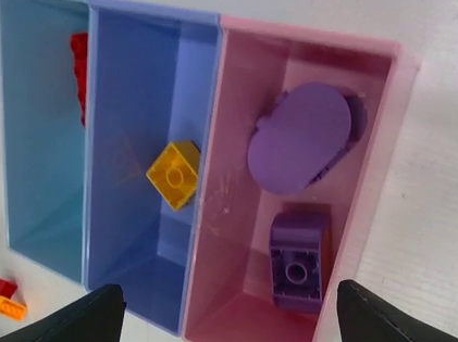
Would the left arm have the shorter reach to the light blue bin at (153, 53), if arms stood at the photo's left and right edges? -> yes
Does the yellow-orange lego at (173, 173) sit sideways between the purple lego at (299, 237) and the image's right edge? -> no
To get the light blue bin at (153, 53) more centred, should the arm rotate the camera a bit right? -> no
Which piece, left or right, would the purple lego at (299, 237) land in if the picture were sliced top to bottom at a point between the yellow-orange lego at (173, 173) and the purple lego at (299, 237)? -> right
